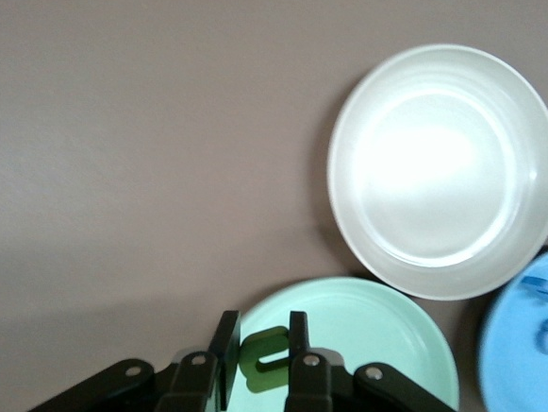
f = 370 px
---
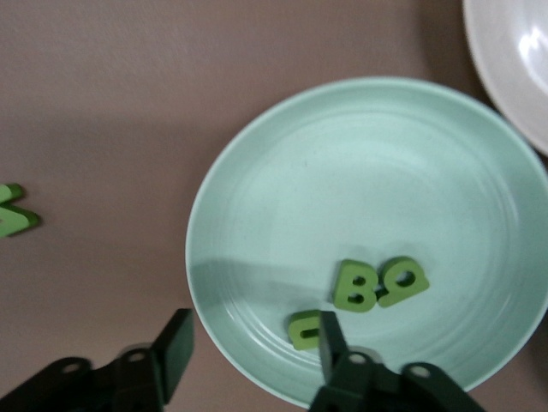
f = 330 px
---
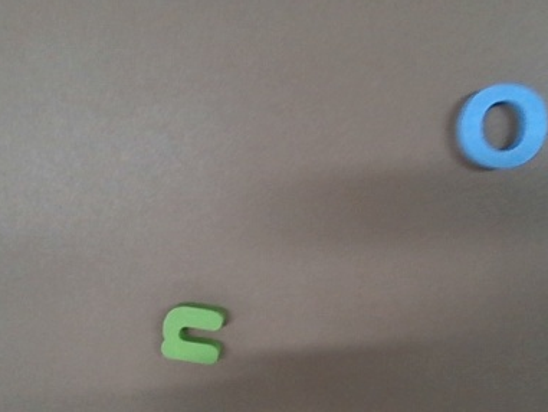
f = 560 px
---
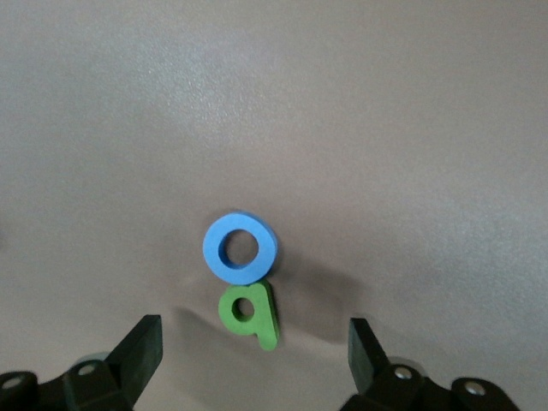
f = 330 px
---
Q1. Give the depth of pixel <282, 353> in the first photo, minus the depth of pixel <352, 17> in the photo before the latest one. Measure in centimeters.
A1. -3.5cm

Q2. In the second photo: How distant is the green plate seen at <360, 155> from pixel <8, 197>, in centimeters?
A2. about 21.7cm

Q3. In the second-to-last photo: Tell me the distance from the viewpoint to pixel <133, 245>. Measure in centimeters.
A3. about 23.5cm

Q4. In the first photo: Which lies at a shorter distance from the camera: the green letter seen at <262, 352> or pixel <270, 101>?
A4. the green letter seen at <262, 352>

